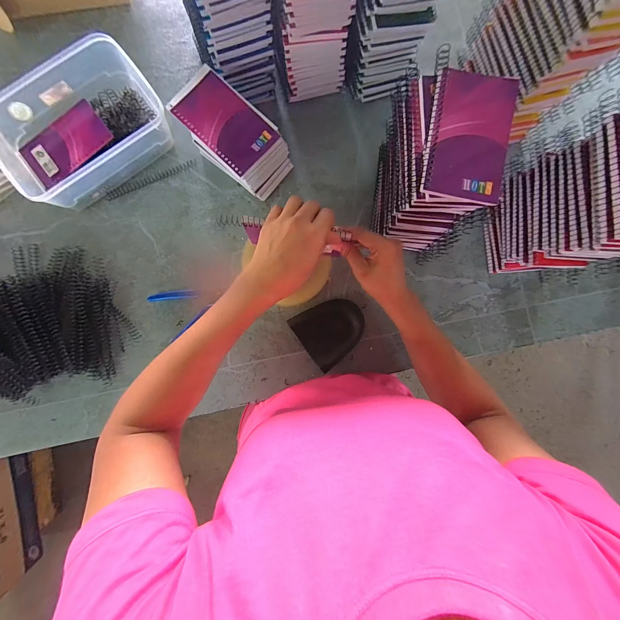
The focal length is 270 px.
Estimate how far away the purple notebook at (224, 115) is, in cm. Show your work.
Edge pixels: (187, 86), (263, 155)
Actual span ≈ 14.1 cm
Span in pixels = √((263 − 187)² + (155 − 86)²) = 103 px
Distance = focal length × actual span ÷ span in pixels = 270 × 14.1 ÷ 103 = 37.0 cm
